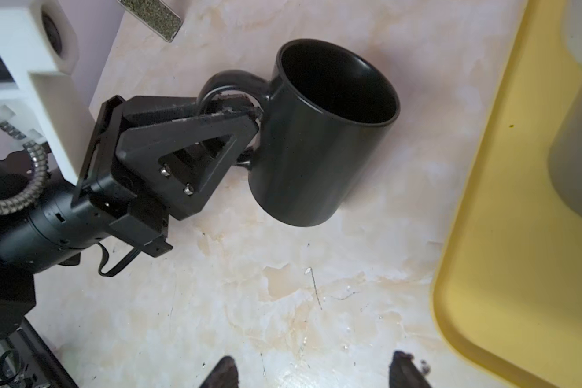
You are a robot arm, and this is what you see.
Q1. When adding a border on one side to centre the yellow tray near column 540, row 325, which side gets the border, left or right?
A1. right

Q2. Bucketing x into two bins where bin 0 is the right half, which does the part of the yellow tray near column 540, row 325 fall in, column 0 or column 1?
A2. column 0

